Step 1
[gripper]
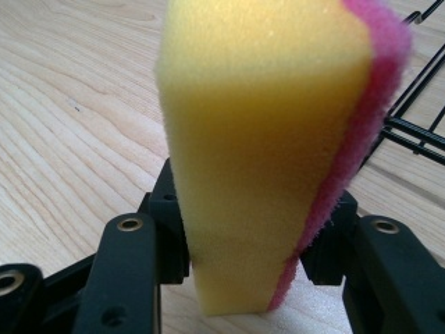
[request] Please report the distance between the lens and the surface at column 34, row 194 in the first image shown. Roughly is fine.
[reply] 15 cm
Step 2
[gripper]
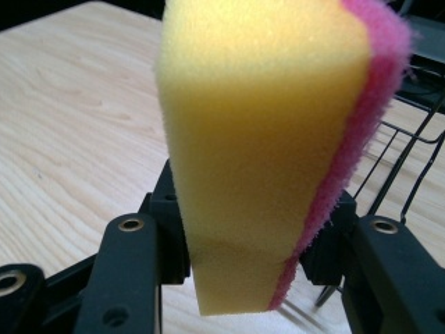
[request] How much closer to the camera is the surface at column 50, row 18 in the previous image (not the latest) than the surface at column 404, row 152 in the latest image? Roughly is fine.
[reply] 4 cm
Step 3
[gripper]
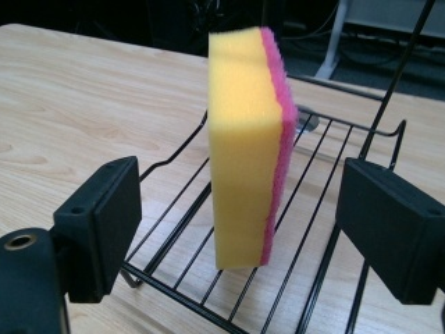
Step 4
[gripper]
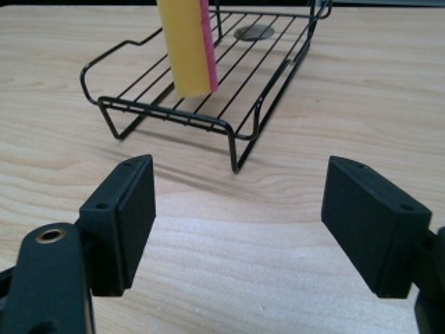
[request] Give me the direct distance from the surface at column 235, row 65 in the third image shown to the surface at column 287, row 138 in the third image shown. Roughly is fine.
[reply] 4 cm
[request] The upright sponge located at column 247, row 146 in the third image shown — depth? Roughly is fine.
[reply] 11 cm
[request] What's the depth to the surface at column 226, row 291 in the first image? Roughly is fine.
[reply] 8 cm
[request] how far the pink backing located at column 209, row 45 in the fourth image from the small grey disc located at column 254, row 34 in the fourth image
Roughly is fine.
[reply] 20 cm
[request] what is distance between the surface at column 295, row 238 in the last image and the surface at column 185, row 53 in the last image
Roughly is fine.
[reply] 13 cm
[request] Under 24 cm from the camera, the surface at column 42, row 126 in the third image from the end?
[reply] nope
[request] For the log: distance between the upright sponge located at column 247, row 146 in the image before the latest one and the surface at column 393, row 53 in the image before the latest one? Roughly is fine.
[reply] 190 cm
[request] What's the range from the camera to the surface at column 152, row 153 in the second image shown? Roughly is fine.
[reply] 31 cm
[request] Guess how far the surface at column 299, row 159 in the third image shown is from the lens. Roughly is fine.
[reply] 28 cm
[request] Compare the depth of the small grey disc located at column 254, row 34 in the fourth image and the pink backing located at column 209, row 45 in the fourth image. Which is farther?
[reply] the small grey disc
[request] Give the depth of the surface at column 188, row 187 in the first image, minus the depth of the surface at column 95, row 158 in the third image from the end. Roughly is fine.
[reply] -25 cm
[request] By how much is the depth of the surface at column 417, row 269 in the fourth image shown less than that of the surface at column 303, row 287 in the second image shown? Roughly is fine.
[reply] 15 cm
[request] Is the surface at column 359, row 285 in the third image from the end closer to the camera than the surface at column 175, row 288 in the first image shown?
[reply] yep
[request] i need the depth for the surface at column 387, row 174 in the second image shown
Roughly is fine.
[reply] 31 cm
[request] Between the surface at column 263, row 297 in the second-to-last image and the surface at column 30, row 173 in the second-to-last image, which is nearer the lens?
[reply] the surface at column 263, row 297 in the second-to-last image
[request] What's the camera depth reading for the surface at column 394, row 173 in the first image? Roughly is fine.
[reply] 16 cm
